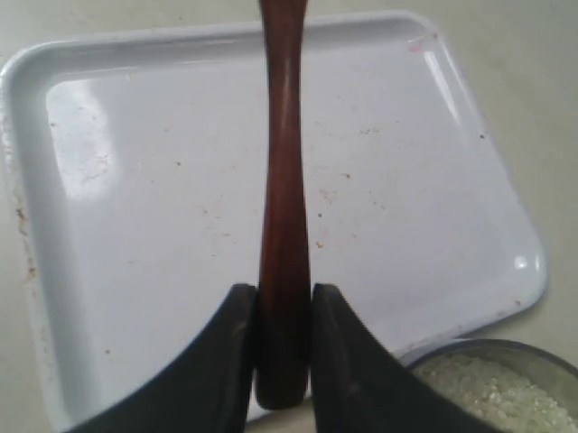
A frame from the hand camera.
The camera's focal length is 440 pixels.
[request] The spot at pixel column 137, row 154: less than 16 cm from camera?
[reply] No.
[request] From this vantage point, how far off is the spot at pixel column 543, row 107? (Unit: centimetres) Reply in plain English.
[reply] 31.7 cm.
[request] Give an estimate of the distance between the spot at pixel column 79, row 218 and the spot at pixel column 137, row 154. (Unit: centimetres) Reply in plain English.
[reply] About 4.2 cm, straight-line.
[request] Under 10 cm from the camera, the spot at pixel column 502, row 308?
[reply] No.
